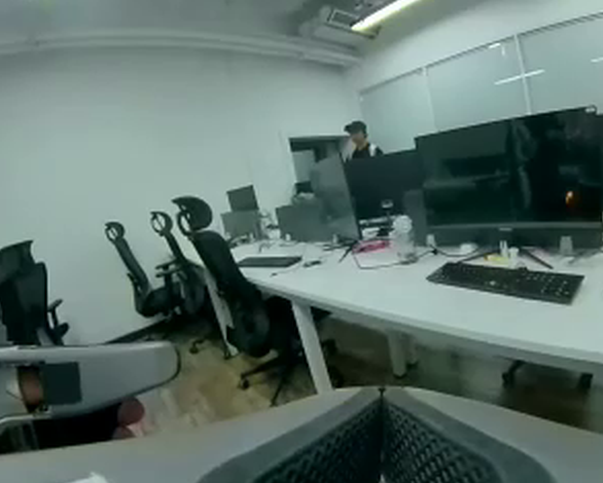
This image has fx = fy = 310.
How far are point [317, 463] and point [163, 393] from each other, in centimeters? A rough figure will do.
Looks like 242 cm.
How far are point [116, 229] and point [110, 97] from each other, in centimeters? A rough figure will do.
Looks like 137 cm.
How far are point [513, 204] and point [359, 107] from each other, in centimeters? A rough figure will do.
Looks like 426 cm.
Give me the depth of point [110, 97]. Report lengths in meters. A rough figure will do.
That's 2.90 m.
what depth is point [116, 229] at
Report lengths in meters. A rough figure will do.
2.69 m.
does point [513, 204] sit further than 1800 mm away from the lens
Nope.
